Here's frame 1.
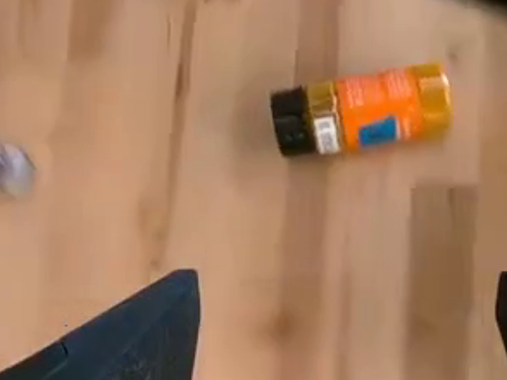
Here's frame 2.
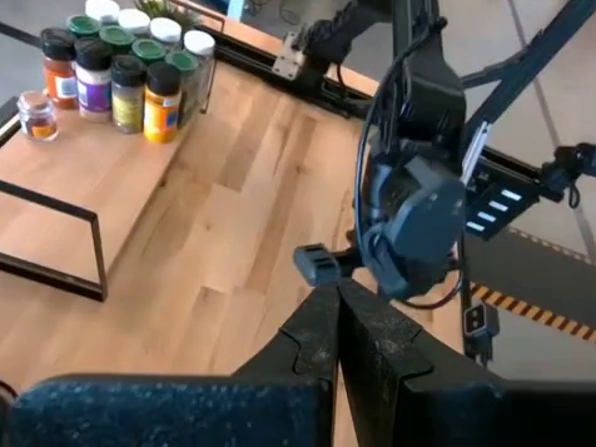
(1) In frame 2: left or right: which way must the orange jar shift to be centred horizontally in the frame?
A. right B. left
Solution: A.
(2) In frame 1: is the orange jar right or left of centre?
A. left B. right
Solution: B.
